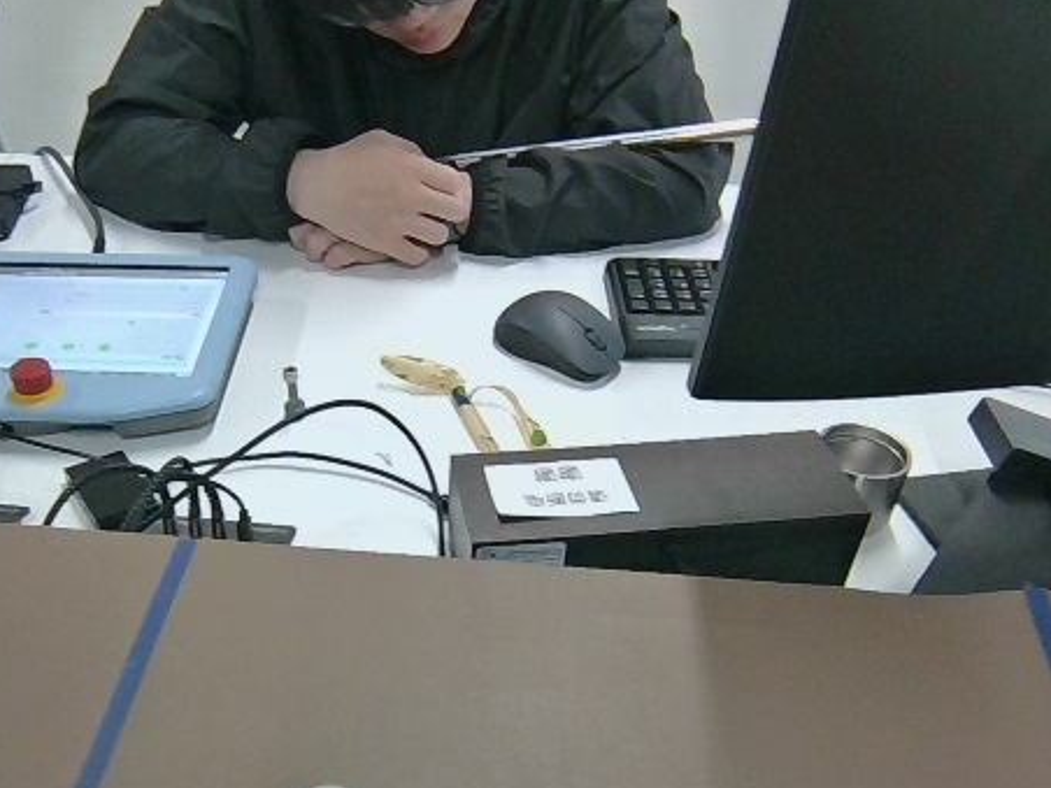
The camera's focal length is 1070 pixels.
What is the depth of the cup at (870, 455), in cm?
70.5
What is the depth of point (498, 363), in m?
0.835
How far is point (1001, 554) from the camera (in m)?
0.612
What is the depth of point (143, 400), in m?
0.747
